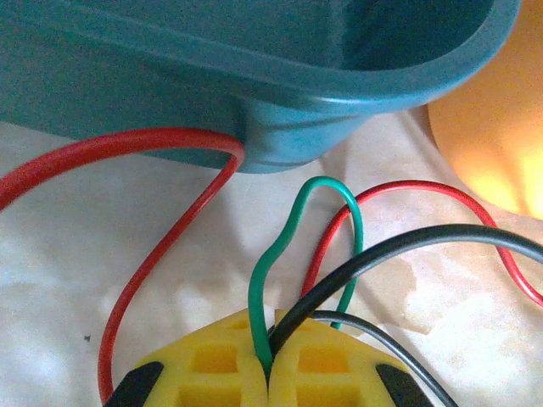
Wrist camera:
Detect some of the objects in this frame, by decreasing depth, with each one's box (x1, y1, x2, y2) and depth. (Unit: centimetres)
1. red cable: [300, 180, 543, 306], 12.7 cm
2. teal plastic bin: [0, 0, 520, 172], 5.1 cm

